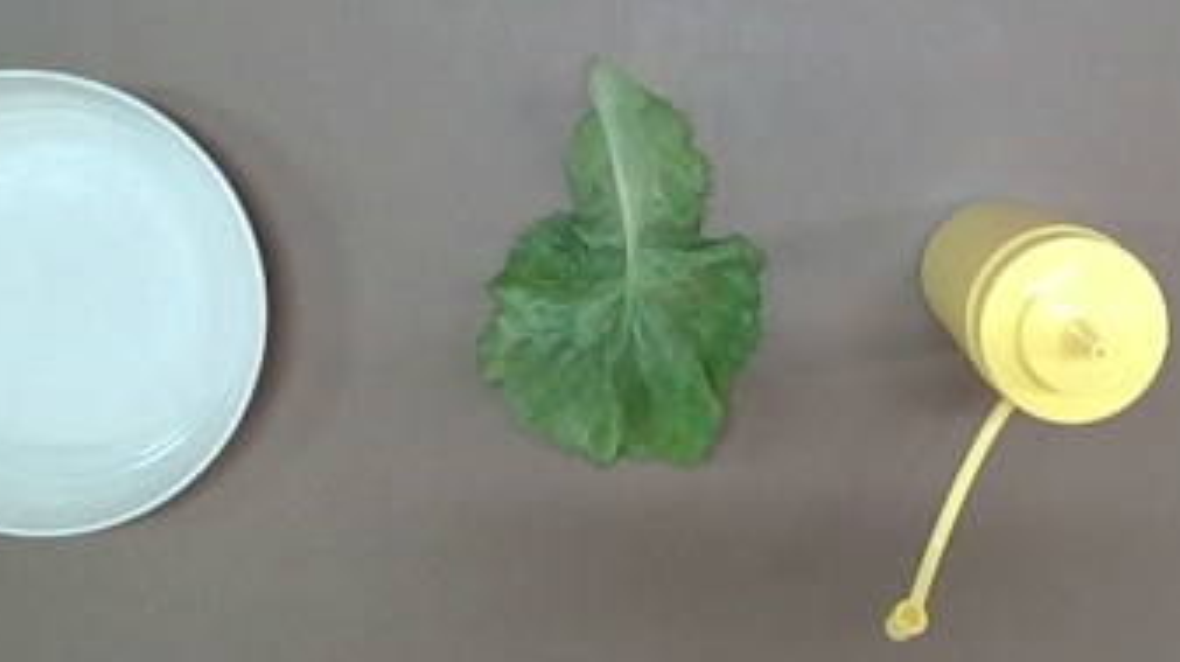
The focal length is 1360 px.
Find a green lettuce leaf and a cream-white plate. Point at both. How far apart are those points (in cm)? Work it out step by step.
Green lettuce leaf: pixel (625, 316), depth ≈ 58.1 cm
Cream-white plate: pixel (33, 306), depth ≈ 58.6 cm
Gap in the image plane ≈ 25.9 cm
Depth gap = 58.6 - 58.1 = 0.5 cm
Distance = √(gap in the image plane² + depth gap²) = √(25.9² + 0.5²) = 25.9 cm
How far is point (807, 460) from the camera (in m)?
0.605
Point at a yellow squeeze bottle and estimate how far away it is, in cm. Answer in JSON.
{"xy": [1045, 299], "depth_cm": 42.7}
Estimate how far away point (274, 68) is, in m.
0.587
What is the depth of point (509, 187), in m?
0.593
